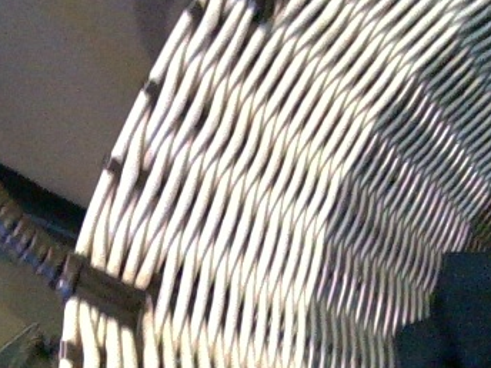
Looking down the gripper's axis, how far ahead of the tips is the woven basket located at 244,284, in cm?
Around 11.0 cm.
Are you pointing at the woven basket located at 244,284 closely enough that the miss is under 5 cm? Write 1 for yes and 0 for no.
0
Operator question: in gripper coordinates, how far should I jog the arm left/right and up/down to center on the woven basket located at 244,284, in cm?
0.4 cm to the right, 7.6 cm down.
